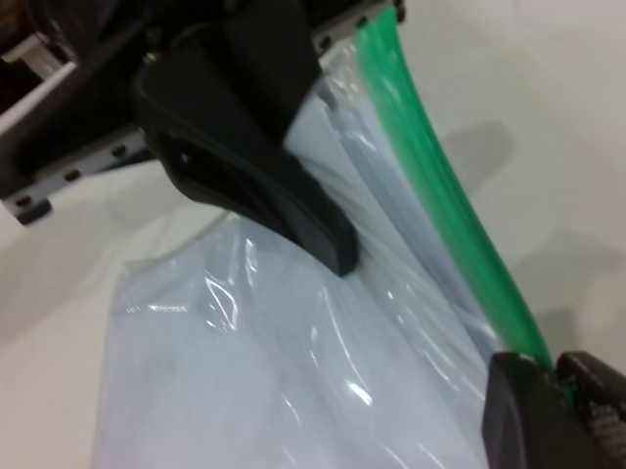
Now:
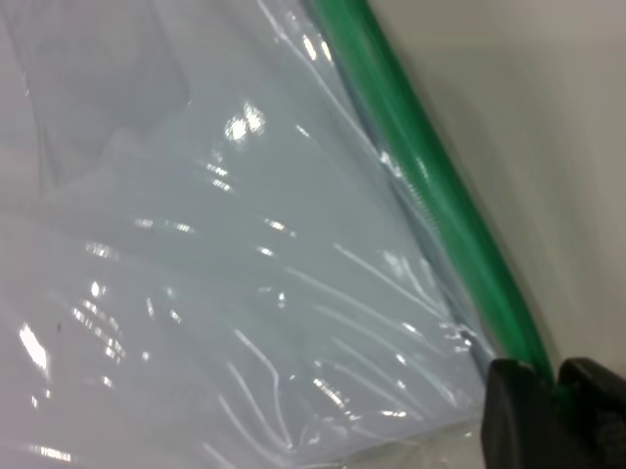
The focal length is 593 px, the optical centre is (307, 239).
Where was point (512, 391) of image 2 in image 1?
on the gripper
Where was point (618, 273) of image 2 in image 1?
out of view
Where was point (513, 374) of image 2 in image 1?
on the gripper
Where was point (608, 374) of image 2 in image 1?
on the gripper
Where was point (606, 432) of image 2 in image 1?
on the gripper
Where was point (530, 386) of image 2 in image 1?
on the gripper
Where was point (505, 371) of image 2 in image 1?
on the gripper
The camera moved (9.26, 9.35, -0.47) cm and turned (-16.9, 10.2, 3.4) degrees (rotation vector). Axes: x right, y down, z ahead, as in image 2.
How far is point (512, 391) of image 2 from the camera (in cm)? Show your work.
In image 1: it moves with the camera, so can't triangulate
Depth ≈ 10.7 cm
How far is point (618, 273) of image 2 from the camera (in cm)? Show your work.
In image 1: out of view, so can't triangulate
Depth ≈ 14.5 cm
